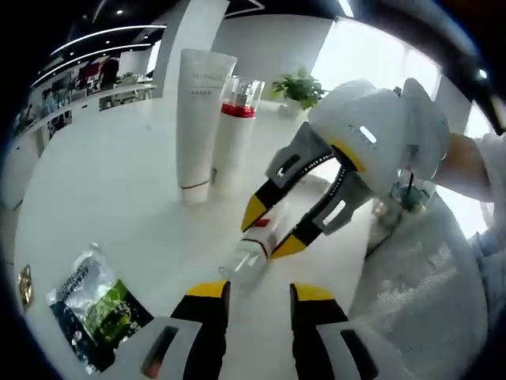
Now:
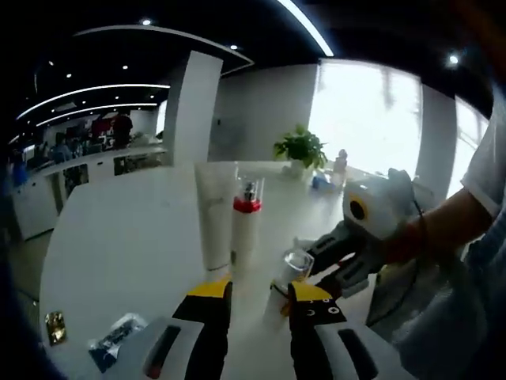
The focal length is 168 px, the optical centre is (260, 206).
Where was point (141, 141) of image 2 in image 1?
[129, 80]
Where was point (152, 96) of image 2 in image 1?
[146, 37]
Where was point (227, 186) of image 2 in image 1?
[218, 80]
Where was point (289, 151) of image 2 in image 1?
[288, 91]
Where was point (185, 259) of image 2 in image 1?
[158, 180]
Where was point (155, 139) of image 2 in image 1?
[145, 78]
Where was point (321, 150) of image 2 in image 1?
[321, 96]
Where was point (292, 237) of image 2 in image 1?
hidden
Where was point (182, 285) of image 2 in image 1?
[149, 210]
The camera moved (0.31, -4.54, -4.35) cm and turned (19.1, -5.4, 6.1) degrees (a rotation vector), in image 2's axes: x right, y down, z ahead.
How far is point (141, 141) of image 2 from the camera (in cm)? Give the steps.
Match in image 1: (129, 80)
Lens distortion: too large to triangulate
Estimated depth ≈ 295.2 cm
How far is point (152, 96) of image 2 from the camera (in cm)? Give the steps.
Match in image 1: (146, 37)
Lens distortion: too large to triangulate
Estimated depth ≈ 367.2 cm
